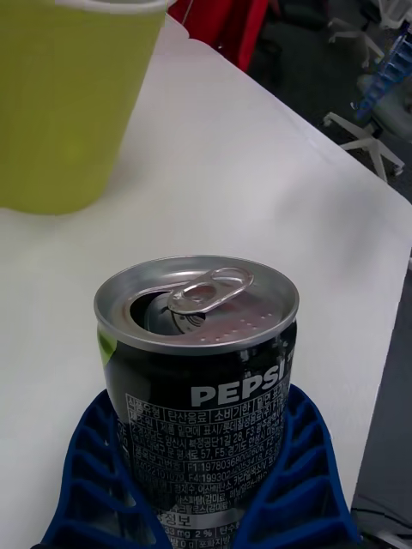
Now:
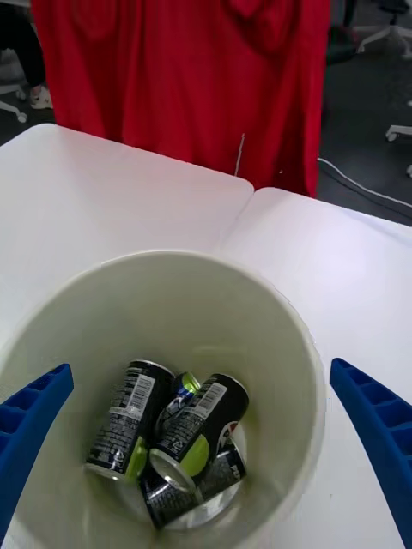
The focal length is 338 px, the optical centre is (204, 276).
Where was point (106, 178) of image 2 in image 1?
out of view
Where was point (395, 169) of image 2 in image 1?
hidden
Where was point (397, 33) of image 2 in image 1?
[364, 40]
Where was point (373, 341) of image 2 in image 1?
[243, 169]
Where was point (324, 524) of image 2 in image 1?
[153, 249]
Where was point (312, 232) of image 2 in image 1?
[226, 87]
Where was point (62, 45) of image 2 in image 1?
out of view
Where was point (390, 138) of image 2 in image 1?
[326, 123]
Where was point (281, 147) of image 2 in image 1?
[225, 8]
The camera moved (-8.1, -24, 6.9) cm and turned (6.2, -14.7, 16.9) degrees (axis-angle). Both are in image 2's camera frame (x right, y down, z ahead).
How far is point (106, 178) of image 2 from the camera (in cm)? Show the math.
Same point in image 1: out of view, so can't triangulate
Estimated depth ≈ 71.5 cm
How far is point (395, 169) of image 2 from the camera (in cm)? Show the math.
Same point in image 1: hidden, so can't triangulate
Estimated depth ≈ 207.4 cm
